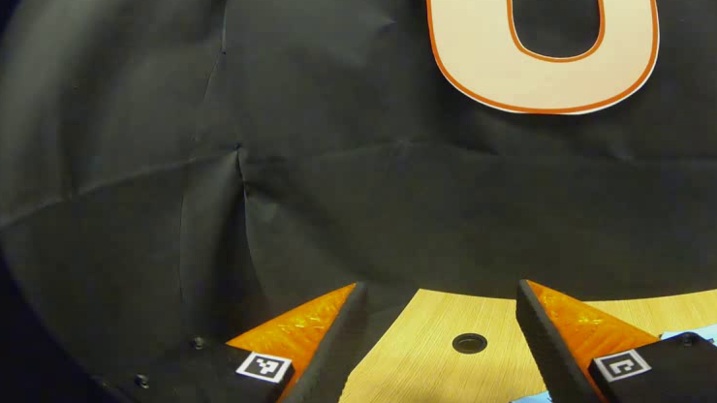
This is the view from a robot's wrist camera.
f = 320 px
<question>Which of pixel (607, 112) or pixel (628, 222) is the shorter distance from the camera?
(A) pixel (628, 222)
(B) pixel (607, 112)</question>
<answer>(B)</answer>
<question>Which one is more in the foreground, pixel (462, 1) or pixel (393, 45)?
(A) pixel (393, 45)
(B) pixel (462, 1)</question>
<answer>(B)</answer>
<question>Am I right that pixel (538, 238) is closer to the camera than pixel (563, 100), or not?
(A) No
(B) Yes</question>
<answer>(A)</answer>
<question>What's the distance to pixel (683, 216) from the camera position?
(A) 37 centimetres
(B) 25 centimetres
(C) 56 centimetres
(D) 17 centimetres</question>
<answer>(B)</answer>
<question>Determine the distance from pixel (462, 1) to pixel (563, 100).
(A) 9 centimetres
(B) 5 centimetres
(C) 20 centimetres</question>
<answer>(C)</answer>
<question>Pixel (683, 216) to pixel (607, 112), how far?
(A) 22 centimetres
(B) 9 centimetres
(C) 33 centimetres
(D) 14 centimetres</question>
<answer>(A)</answer>
